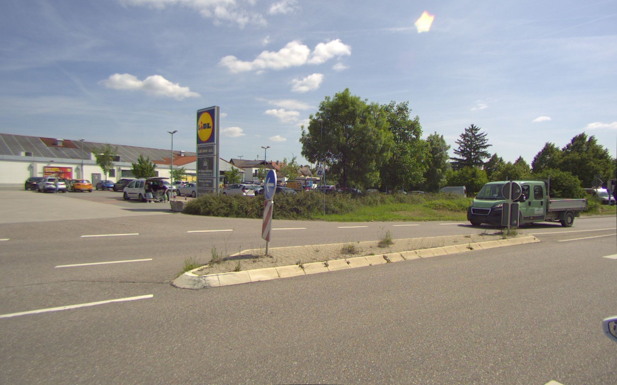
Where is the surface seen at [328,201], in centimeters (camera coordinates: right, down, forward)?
(104, 37, 1843)

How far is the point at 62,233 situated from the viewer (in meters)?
9.21

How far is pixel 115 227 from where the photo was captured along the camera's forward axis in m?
10.5

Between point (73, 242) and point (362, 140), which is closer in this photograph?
point (73, 242)

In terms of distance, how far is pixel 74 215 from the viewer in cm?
1393

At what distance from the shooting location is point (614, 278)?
5.65 m

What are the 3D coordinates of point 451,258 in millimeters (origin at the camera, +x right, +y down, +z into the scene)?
(3051, 1329, 6892)

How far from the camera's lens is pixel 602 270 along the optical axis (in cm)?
623

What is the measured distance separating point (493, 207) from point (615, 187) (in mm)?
52570

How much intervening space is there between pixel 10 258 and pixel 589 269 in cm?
1140

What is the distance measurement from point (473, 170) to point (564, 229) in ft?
166

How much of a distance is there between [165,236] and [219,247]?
2.43m

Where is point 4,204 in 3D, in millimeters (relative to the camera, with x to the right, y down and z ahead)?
(-16274, 514, 16787)

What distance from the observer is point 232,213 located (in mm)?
16174

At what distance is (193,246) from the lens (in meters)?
7.70

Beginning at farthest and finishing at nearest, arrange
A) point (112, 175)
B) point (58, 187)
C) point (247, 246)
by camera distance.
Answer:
point (112, 175), point (58, 187), point (247, 246)

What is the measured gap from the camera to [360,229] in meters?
12.0

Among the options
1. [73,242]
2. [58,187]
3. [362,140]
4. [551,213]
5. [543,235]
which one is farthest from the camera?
[58,187]

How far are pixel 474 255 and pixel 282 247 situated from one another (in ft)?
14.3

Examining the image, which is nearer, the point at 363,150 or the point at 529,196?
the point at 529,196

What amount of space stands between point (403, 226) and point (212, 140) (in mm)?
11708

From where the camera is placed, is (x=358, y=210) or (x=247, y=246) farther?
(x=358, y=210)

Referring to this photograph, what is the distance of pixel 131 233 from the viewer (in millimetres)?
9372
